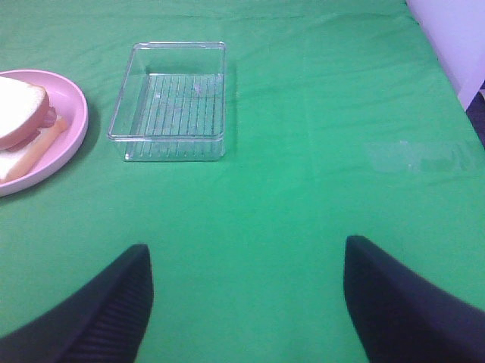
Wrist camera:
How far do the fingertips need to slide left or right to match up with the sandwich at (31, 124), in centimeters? 23.4 cm to the left, more or less.
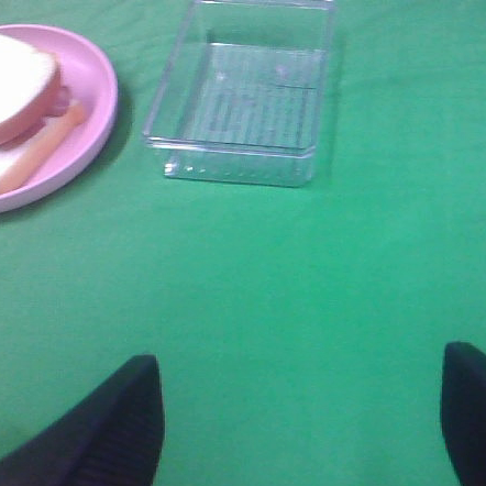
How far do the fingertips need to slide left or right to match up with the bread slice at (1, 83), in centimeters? 21.9 cm to the left, more or less.
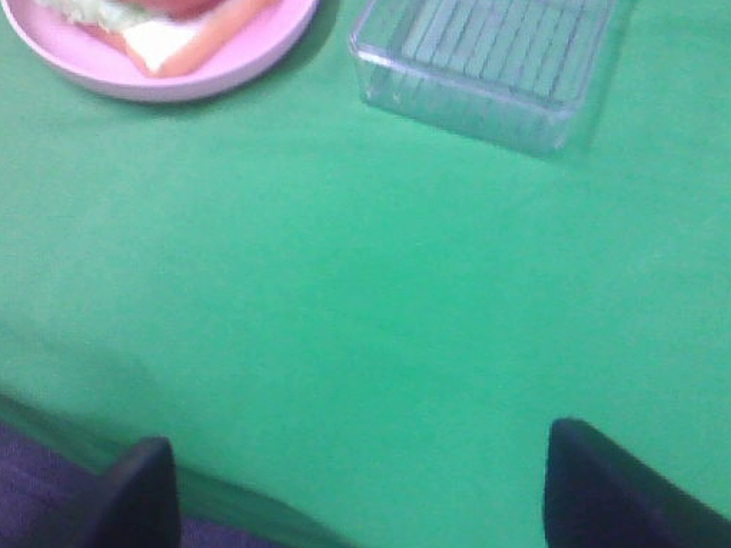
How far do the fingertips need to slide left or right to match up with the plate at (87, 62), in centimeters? 15.0 cm to the left, more or less.
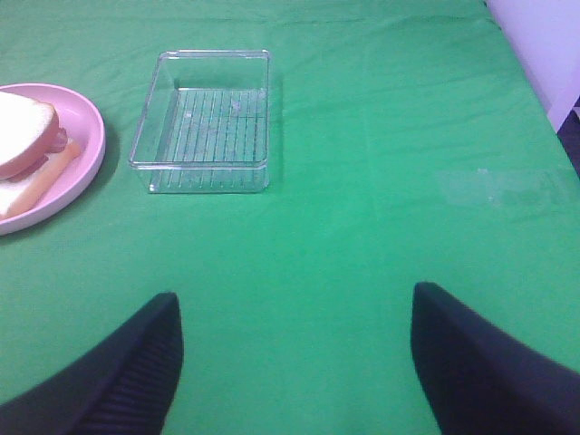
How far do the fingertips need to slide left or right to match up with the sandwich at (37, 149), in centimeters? 23.5 cm to the left, more or less.
